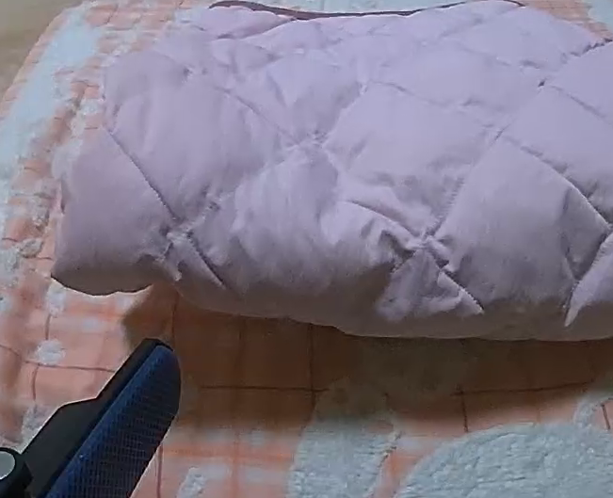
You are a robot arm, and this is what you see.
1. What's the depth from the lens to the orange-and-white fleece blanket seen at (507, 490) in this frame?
0.265 m
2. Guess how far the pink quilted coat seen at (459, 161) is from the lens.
0.260 m
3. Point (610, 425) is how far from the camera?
0.280 m
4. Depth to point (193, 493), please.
0.272 m
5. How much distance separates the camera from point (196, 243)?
0.236 m
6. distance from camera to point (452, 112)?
0.281 m
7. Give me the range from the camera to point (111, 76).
0.281 m
